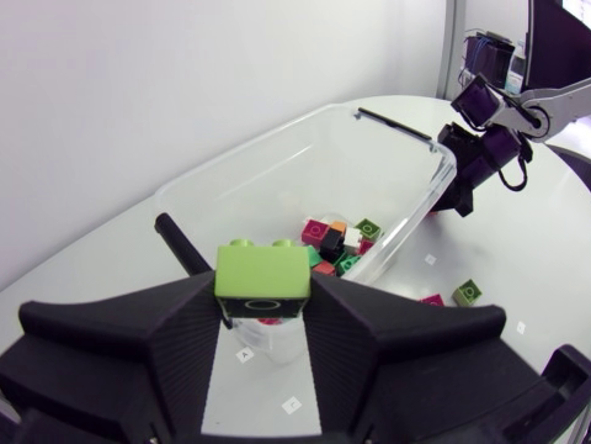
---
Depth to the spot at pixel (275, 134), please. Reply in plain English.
It's 31.0 centimeters away.

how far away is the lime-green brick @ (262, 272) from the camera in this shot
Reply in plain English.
Looks like 9.8 centimeters.

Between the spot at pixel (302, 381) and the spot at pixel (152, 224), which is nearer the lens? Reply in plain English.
Pretty sure it's the spot at pixel (302, 381).

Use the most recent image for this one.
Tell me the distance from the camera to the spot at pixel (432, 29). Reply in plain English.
Close to 100.2 centimeters.

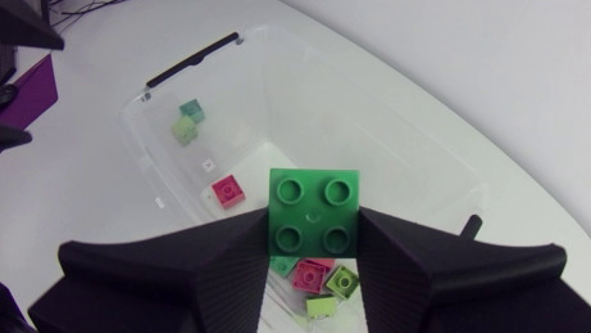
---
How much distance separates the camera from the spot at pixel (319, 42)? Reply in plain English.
The camera is 54.8 centimeters from the spot at pixel (319, 42).

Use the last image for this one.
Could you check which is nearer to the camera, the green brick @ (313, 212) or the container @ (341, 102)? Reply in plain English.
The nearer one is the green brick.

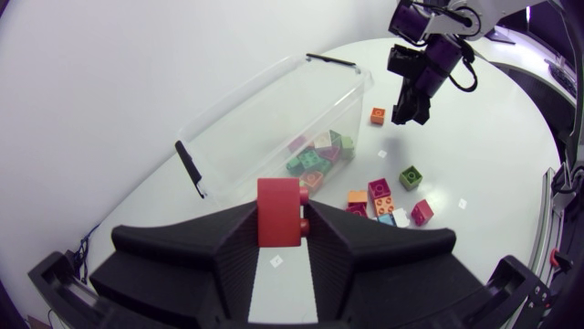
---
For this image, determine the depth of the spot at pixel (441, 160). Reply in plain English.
I'd estimate 32.4 centimeters.

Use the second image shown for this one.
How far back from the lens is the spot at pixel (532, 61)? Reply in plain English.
Roughly 30.6 centimeters from the viewpoint.

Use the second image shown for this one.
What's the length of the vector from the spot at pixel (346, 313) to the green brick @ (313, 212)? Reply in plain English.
Approximately 27.2 centimeters.

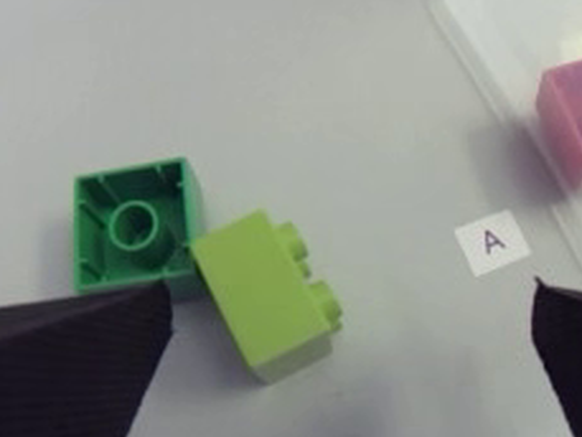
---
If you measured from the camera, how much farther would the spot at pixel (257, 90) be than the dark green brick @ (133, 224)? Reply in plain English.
The spot at pixel (257, 90) sits 3.1 centimeters further back.

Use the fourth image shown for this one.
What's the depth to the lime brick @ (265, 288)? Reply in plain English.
Roughly 12.3 centimeters.

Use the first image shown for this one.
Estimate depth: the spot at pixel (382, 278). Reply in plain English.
I'd say 37.4 centimeters.

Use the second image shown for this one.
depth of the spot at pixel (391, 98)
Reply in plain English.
Roughly 47.4 centimeters from the viewpoint.

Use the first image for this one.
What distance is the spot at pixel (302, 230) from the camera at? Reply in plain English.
Somewhere near 42.8 centimeters.

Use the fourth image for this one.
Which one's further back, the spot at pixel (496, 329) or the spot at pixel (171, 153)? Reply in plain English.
I think the spot at pixel (171, 153).

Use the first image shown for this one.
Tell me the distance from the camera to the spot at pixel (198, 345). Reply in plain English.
About 7.0 centimeters from the camera.

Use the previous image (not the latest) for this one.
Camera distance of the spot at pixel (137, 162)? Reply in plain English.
It's 52.1 centimeters away.

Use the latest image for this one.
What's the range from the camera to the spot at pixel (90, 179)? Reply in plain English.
Maybe 14.5 centimeters.

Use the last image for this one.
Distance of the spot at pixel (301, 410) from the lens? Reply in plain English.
That's 14.2 centimeters.

